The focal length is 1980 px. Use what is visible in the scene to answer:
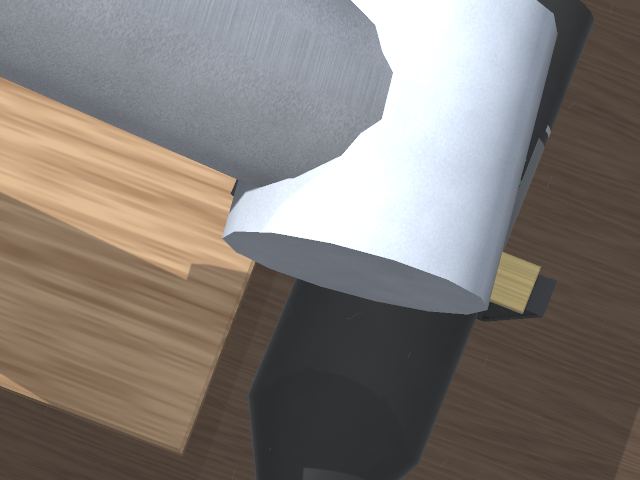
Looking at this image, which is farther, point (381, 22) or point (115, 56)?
point (381, 22)

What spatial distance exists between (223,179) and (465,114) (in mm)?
459

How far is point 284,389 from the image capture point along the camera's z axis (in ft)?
2.98

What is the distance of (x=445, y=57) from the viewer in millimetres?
604

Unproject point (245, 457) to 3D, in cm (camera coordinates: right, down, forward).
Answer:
(-6.9, 20.0, 181.9)

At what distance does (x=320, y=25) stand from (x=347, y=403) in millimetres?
339

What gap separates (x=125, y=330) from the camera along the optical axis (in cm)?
103.9

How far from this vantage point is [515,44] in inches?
24.28

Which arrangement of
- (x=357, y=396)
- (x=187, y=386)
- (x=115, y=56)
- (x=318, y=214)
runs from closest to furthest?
(x=115, y=56) < (x=318, y=214) < (x=357, y=396) < (x=187, y=386)

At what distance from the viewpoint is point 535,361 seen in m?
1.85

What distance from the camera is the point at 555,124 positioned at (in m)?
1.89

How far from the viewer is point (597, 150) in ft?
6.18

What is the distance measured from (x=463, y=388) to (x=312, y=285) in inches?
36.73

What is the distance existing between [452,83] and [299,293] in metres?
0.34

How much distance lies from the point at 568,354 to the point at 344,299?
3.176 feet

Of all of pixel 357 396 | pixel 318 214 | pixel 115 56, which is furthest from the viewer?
pixel 357 396

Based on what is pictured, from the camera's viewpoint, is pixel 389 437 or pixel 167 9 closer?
pixel 167 9

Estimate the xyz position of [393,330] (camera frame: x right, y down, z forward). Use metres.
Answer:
(0.034, 0.041, 0.905)

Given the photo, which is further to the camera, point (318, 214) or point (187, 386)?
point (187, 386)

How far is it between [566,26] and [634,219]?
3.131 feet

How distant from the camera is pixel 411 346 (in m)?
0.91

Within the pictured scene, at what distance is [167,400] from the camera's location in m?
1.03

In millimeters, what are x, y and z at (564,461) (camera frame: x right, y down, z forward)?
(227, 205, 1832)
